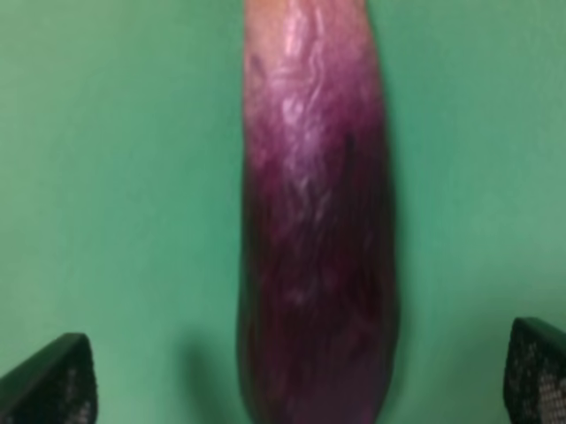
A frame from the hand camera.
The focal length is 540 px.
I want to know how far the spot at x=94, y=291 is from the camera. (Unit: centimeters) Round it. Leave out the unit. 17
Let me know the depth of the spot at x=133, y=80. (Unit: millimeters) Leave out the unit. 160
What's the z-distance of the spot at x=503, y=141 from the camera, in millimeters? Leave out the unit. 176
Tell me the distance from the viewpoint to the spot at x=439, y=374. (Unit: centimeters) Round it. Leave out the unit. 19
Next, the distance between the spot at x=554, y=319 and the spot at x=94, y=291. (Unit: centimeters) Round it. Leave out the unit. 15
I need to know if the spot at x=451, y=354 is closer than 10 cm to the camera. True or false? false
